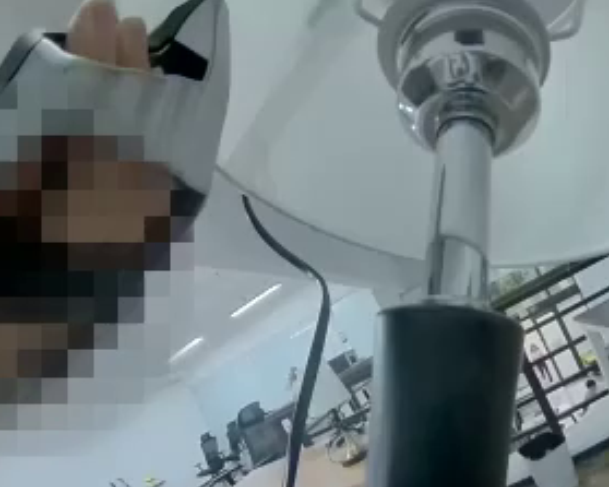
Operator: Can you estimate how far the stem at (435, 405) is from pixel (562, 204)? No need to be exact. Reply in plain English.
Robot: Roughly 123 millimeters in a straight line.
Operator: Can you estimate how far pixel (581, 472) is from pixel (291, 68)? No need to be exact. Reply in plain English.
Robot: Roughly 1951 millimeters in a straight line.
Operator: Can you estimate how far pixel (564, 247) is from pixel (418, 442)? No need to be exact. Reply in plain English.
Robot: Roughly 127 millimeters in a straight line.
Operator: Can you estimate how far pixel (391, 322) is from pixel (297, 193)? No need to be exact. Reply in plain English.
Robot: Roughly 114 millimeters in a straight line.
